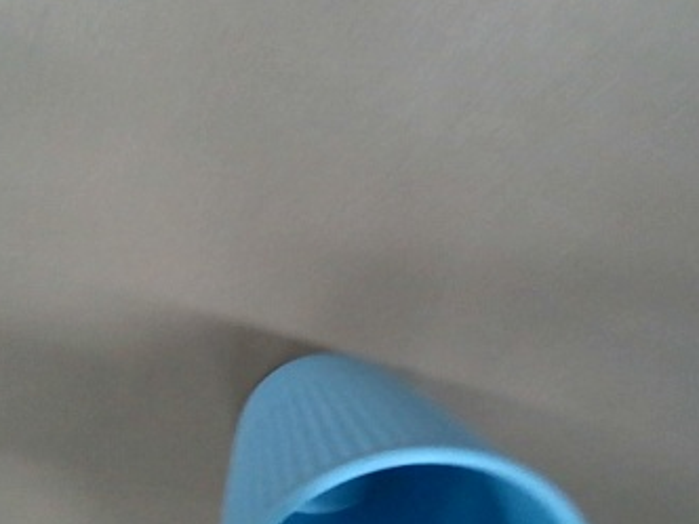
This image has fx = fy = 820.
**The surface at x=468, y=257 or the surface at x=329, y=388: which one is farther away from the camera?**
The surface at x=468, y=257

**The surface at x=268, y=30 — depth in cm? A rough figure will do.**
About 23cm

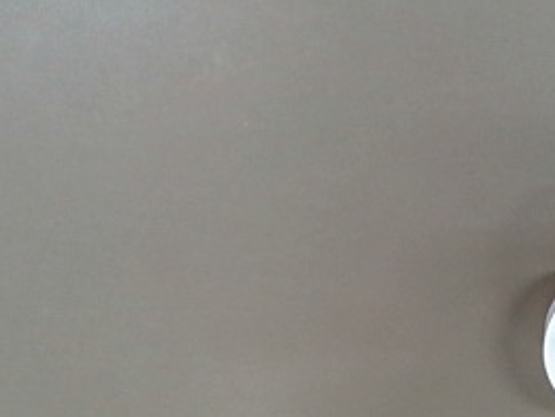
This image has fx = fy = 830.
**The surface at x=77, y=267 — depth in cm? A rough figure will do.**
About 67cm

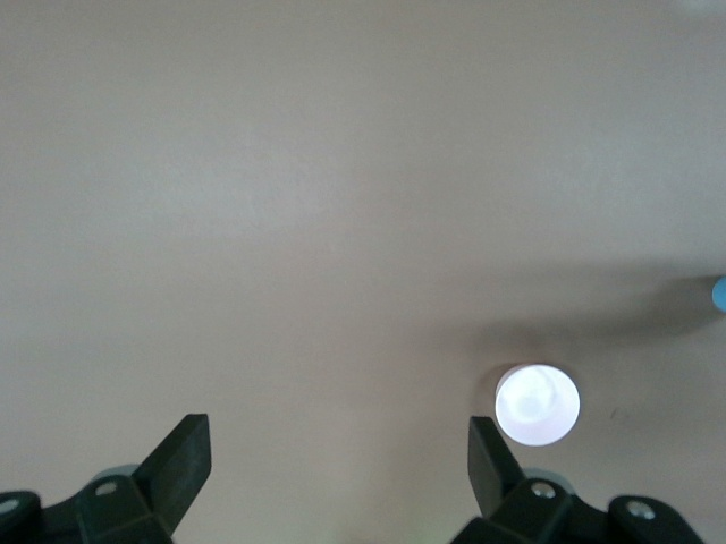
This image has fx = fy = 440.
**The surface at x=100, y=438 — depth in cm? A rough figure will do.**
About 70cm

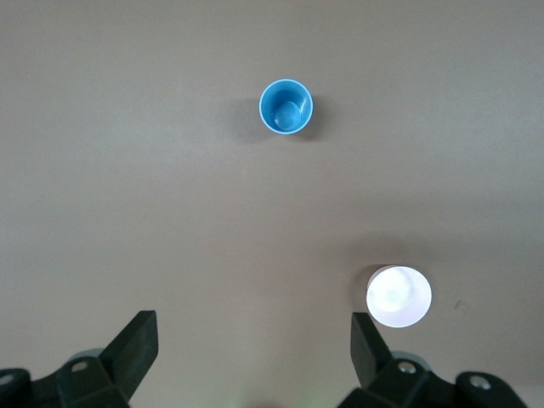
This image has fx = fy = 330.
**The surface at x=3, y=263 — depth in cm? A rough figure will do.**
About 68cm

